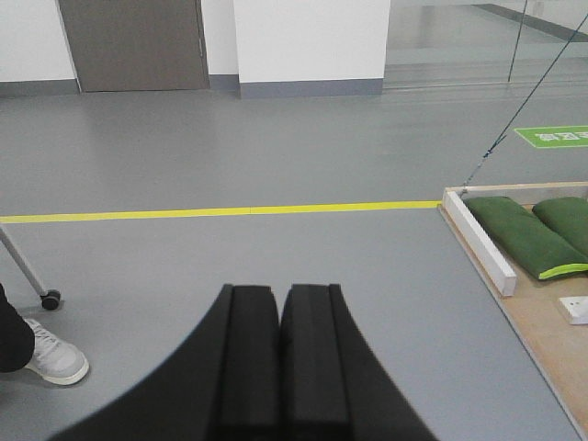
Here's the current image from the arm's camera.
1. Range to pixel <388, 162> (m)? Leave out the unit.
2.17
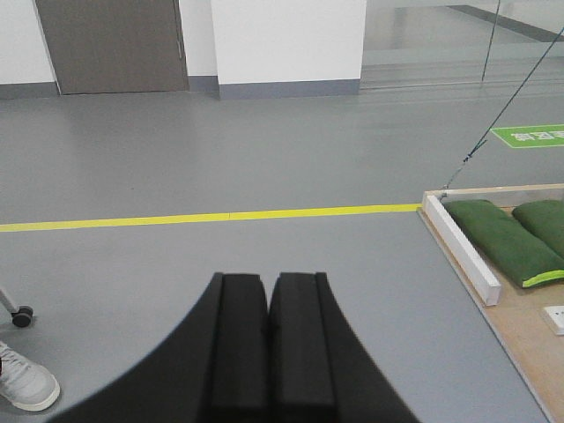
2. Range to pixel <329, 354> (m)? Leave out the unit.
0.10
